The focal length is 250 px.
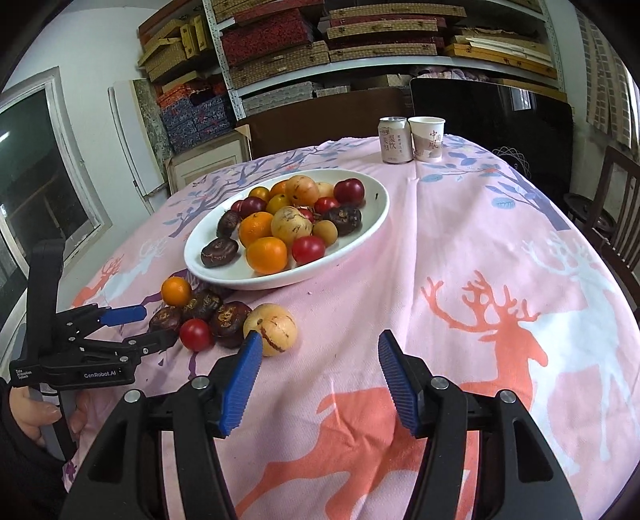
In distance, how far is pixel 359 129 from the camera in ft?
3.485

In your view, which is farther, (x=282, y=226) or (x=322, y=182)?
(x=322, y=182)

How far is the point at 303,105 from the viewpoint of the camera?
1.034 meters

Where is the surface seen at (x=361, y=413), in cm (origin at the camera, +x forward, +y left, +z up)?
(12.9, -2.4, -8.4)

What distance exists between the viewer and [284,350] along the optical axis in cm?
16.5

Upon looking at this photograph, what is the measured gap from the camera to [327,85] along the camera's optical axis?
1.052 metres

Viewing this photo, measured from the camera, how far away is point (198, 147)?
1237 millimetres

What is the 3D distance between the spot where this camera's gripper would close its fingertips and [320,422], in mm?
54

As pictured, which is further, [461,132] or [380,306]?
[461,132]

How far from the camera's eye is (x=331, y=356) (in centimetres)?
16.6

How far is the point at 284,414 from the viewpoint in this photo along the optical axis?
13.7cm

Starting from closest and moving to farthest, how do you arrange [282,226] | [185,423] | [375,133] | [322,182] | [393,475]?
[185,423], [393,475], [282,226], [322,182], [375,133]

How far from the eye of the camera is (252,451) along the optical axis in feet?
0.391

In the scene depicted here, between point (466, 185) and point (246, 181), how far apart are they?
0.473 meters

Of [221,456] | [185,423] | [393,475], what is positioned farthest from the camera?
[221,456]

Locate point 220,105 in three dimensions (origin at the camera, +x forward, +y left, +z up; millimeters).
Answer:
(1134, 607, 1003)

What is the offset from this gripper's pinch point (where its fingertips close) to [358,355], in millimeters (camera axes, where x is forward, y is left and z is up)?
(30, -23, -20)

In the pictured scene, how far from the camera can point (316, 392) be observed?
0.145 meters

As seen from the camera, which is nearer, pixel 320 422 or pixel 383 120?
pixel 320 422

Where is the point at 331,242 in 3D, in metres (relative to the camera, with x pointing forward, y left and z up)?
(0.245, -0.009, 0.030)

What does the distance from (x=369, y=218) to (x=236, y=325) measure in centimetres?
18.4

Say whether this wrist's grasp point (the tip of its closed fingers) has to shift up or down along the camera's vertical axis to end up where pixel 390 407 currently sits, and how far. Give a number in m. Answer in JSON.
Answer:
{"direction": "down", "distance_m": 0.044}

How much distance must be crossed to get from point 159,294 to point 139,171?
1435mm

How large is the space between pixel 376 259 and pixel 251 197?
18.6 cm

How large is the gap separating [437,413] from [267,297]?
0.604ft

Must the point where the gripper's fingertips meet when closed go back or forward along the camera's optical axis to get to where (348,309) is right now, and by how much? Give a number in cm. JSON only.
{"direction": "forward", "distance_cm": 7.0}

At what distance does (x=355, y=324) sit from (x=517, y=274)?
0.519 feet
